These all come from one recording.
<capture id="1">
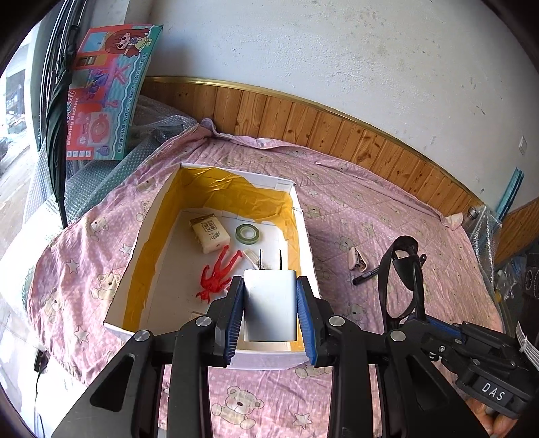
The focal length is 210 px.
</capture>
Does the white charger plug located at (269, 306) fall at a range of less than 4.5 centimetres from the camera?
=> no
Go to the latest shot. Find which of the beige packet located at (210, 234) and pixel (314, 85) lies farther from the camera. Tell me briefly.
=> That would be pixel (314, 85).
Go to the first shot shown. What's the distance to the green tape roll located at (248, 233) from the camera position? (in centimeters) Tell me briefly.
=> Maybe 42.5 centimetres.
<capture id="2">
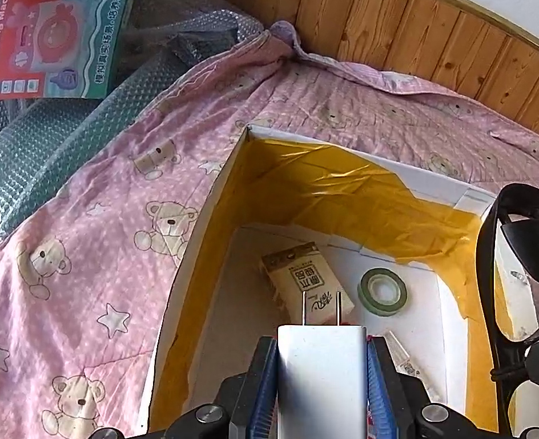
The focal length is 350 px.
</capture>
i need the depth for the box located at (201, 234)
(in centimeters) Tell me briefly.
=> Looks like 21.5 centimetres.
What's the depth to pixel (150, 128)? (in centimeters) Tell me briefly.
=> It's 44.4 centimetres away.
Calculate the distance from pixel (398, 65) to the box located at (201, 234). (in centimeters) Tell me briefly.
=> Just about 54.9 centimetres.
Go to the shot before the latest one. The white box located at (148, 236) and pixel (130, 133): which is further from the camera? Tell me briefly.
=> Pixel (130, 133), it's more distant.
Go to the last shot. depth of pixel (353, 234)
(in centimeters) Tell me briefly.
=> Its depth is about 33.5 centimetres.
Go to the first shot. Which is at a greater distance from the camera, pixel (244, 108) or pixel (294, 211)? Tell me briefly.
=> The farther one is pixel (244, 108).
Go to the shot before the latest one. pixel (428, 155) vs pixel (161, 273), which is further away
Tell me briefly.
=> Pixel (428, 155) is the farther one.
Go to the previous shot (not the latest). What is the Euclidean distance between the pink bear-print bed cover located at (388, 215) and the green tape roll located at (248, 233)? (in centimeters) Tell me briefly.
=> That's roughly 51.9 centimetres.
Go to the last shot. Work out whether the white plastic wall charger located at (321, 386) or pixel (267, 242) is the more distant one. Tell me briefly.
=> Pixel (267, 242) is further.
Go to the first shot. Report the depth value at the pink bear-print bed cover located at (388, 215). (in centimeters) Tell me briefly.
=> About 64.8 centimetres.
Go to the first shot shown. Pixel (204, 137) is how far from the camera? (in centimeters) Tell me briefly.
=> Looks like 64.6 centimetres.
